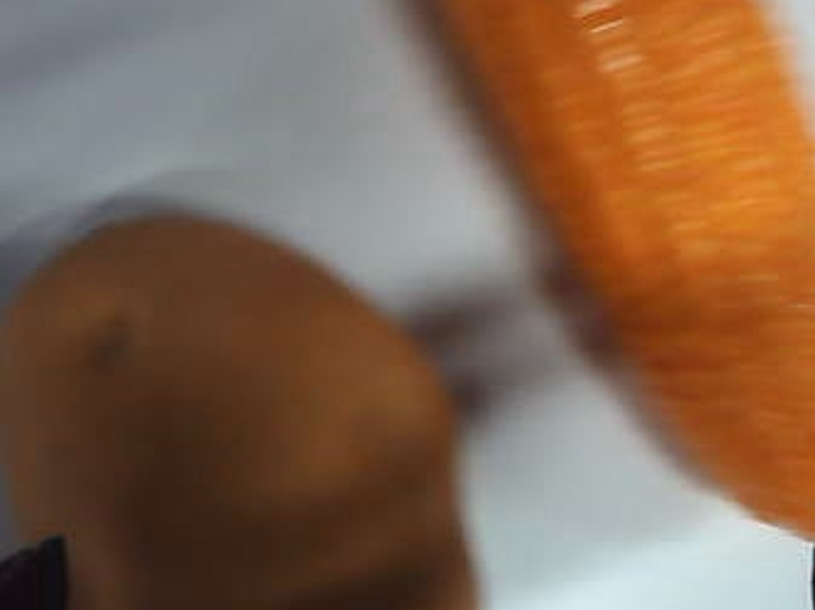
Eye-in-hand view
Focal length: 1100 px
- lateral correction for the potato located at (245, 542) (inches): 1.1 to the left
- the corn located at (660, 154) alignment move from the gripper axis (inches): 1.3 to the right, then 1.5 up
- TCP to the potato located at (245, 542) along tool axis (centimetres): 1.9
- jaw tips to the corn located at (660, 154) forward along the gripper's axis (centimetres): 6.0
